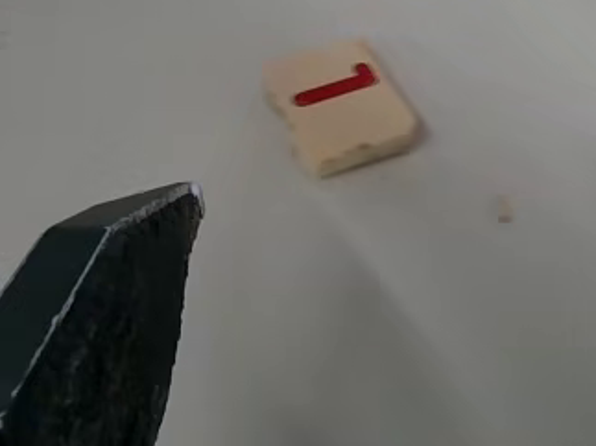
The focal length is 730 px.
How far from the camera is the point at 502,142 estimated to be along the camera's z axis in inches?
6.35

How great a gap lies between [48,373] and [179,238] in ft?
0.115

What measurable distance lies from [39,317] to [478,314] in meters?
0.091

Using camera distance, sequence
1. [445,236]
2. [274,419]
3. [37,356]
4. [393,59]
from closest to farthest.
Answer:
[37,356], [274,419], [445,236], [393,59]

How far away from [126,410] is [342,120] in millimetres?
98

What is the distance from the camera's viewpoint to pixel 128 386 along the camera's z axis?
0.078 meters

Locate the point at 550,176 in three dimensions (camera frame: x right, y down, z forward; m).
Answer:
(0.056, -0.010, 0.155)

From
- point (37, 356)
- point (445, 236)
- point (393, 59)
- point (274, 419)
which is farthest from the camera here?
point (393, 59)

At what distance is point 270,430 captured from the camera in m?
0.126

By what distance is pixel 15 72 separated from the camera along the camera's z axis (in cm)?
17.9

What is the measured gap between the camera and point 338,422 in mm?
126

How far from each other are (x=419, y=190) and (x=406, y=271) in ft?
0.068

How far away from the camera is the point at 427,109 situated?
0.168m

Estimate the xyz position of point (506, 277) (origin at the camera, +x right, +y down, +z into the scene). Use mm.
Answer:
(41, 11, 141)

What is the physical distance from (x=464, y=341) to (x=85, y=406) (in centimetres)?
8.1

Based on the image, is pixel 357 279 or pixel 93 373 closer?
pixel 93 373

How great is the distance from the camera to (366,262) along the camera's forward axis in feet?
0.475

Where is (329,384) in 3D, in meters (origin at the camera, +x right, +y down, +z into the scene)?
(0.006, 0.028, 0.130)

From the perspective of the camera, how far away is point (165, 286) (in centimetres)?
9.1

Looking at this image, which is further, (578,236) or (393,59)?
(393,59)

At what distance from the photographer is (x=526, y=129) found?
16.3cm

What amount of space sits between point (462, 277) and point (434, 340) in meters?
0.015

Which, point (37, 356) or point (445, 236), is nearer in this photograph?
point (37, 356)
